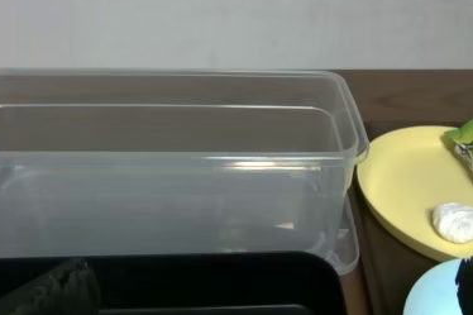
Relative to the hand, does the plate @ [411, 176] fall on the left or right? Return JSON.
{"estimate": "right"}
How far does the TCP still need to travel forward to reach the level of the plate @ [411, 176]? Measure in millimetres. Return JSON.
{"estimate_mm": 258}
